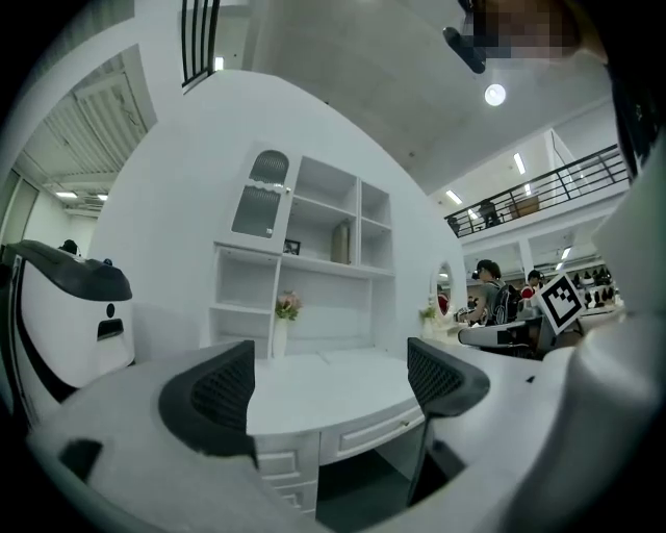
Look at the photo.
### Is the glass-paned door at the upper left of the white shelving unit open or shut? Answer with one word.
Shut

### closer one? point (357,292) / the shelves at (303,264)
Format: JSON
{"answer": "shelves at (303,264)"}

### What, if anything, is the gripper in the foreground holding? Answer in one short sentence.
The gripper isn't holding anything.

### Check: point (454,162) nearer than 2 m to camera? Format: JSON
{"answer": false}

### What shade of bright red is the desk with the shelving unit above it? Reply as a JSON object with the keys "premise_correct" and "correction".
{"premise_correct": false, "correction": "The desk is white, not bright red."}

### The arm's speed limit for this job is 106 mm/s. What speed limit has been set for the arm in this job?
106 mm/s

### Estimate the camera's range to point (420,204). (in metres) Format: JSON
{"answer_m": 1.73}

